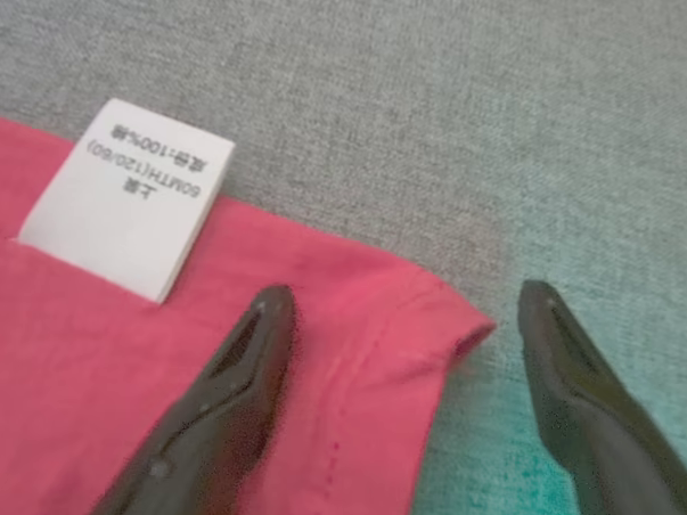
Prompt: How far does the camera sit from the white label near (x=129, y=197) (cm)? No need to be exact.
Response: 10 cm

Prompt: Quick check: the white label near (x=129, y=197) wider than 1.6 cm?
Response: yes

